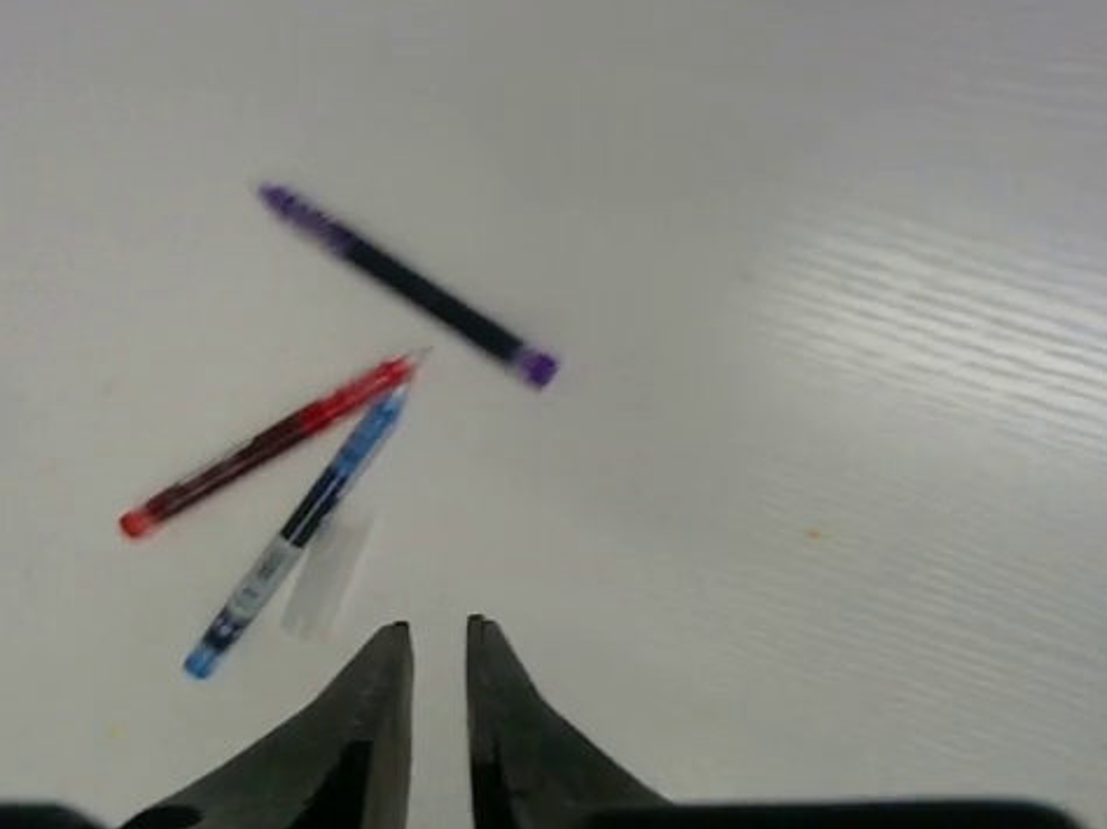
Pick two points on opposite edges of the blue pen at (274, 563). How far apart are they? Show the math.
True size ≈ 11.9 cm
Edges: (193, 676), (404, 385)
Apparent size = √((404 − 193)² + (676 − 385)²) = 359 px
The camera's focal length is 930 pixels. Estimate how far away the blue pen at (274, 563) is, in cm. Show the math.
Distance from the camera = focal length × true size ÷ apparent size = 930 × 11.9 ÷ 359 = 30.8 cm
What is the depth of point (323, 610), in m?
0.29
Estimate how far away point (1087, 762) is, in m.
0.23
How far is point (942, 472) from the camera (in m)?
0.24
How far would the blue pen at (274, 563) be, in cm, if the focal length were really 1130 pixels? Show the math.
Distance from the camera = focal length × true size ÷ apparent size = 1130 × 11.9 ÷ 359 = 37.5 cm
